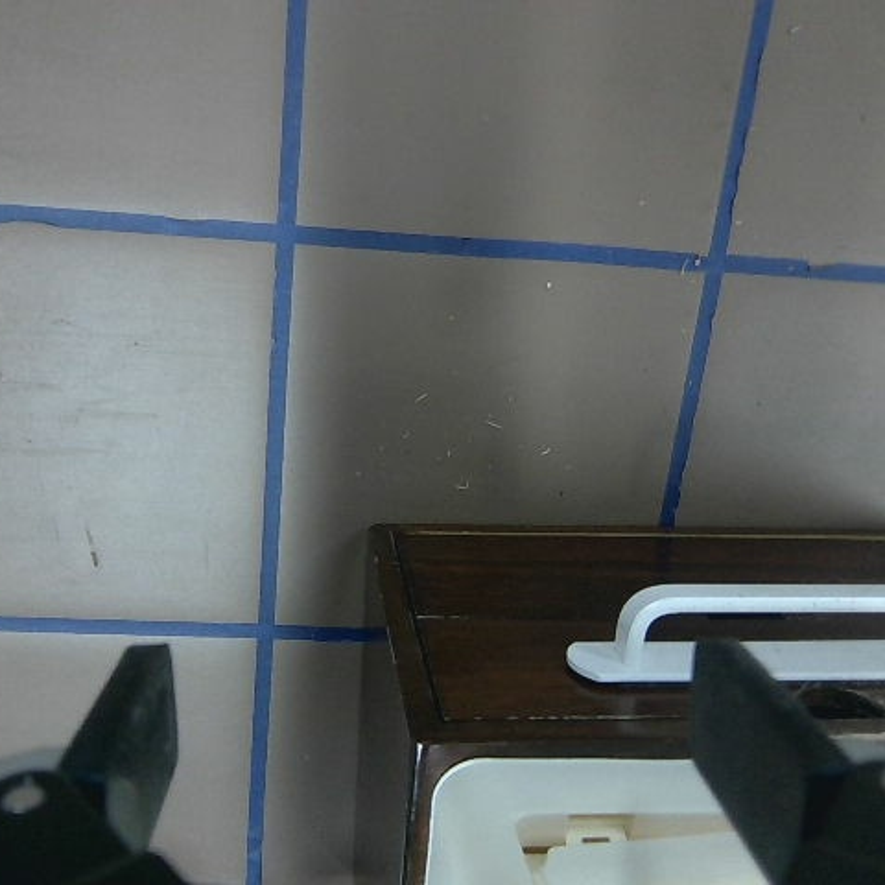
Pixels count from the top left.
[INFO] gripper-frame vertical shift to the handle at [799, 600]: down 7.3 cm
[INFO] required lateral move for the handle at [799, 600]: right
